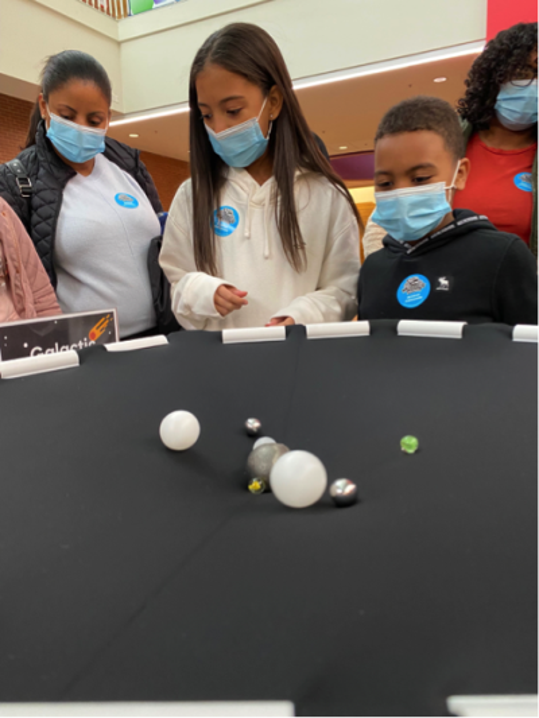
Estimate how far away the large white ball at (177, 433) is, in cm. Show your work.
Edge pixels: (159, 430), (200, 430)
True size ≈ 4.5 cm
Size in pixels = 200 − 159 = 41 px
Focal length ≈ 510 px
Distance = focal length × true size ÷ size in pixels = 510 × 4.5 ÷ 41 = 56.0 cm
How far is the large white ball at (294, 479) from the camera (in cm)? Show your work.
Edge pixels: (298, 450), (298, 508)
True size ≈ 4.8 cm
Size in pixels = 508 − 450 = 58 px
Distance = focal length × true size ÷ size in pixels = 510 × 4.8 ÷ 58 = 42.2 cm
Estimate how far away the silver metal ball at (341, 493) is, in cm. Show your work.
Edge pixels: (329, 492), (357, 492)
True size ≈ 2.5 cm
Size in pixels = 357 − 329 = 28 px
Distance = focal length × true size ÷ size in pixels = 510 × 2.5 ÷ 28 = 45.5 cm
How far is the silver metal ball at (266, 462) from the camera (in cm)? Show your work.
Edge pixels: (275, 442), (252, 478)
True size ≈ 4.2 cm
Size in pixels = √((275 − 252)² + (478 − 442)²) = 43 px
Distance = focal length × true size ÷ size in pixels = 510 × 4.2 ÷ 43 = 49.8 cm
